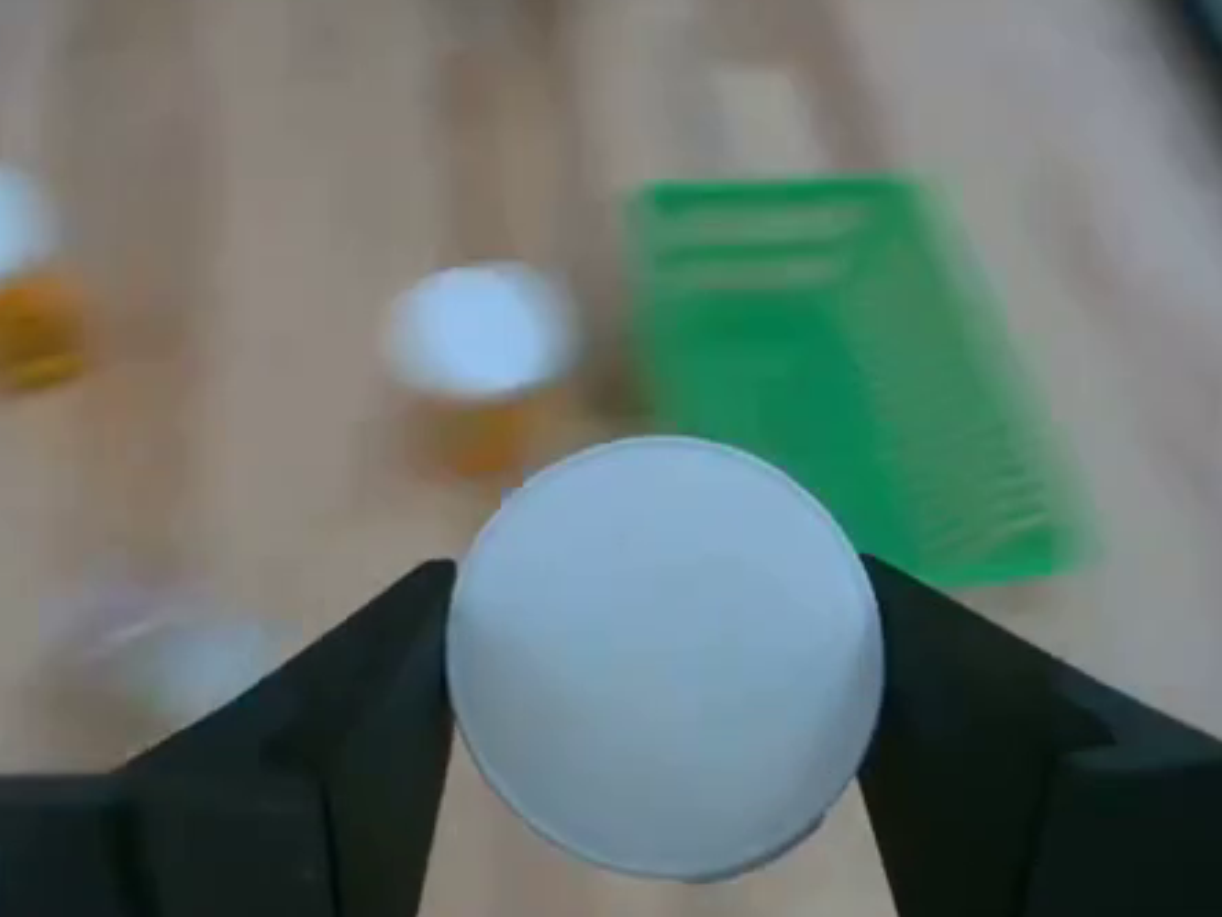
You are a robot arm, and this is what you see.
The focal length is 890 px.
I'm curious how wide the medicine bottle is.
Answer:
42mm
